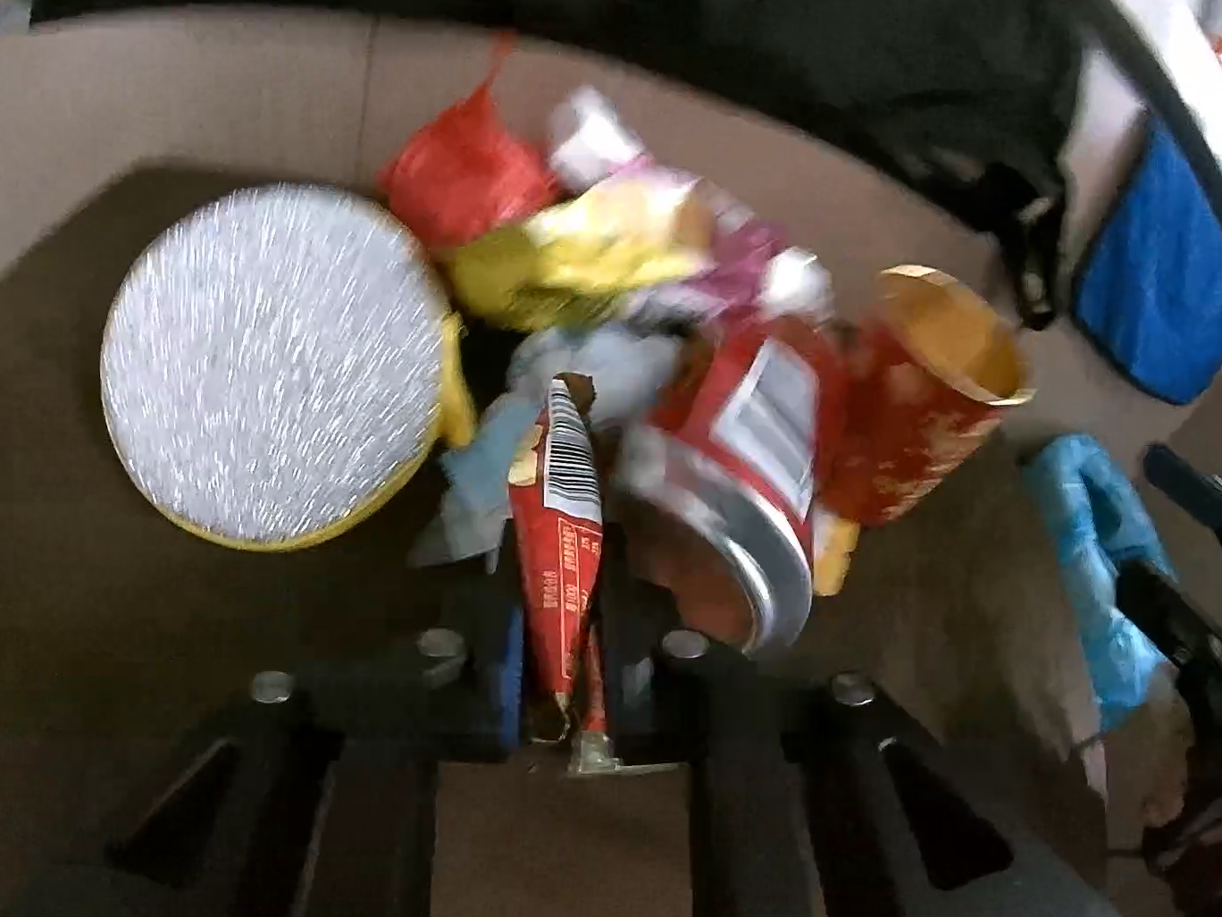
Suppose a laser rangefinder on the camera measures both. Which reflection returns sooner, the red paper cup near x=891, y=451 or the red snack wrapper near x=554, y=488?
The red snack wrapper.
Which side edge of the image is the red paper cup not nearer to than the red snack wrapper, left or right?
Left.
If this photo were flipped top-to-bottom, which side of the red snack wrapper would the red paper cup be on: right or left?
Right.
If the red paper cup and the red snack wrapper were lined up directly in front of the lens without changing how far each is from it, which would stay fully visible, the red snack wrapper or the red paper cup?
The red snack wrapper.
